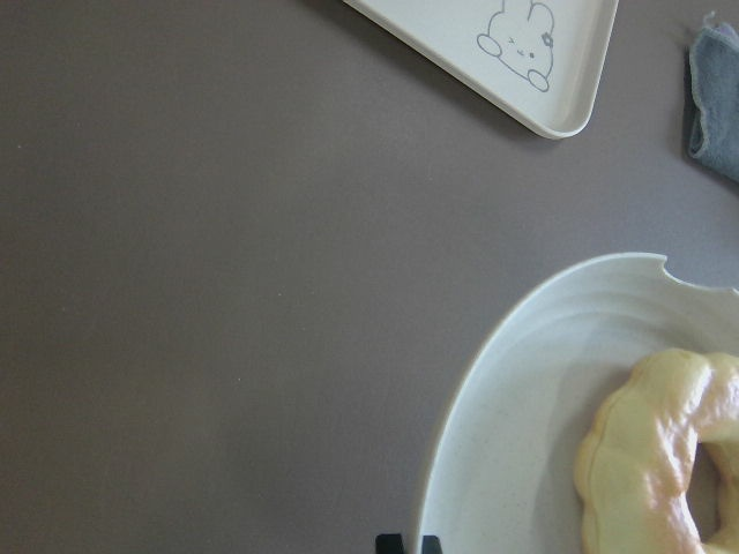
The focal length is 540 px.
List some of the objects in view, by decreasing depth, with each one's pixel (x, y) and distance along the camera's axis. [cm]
- blue-gray cloth: [714, 54]; 42.4 cm
- white rectangular tray: [540, 62]; 34.9 cm
- ring-shaped bread: [634, 464]; 17.1 cm

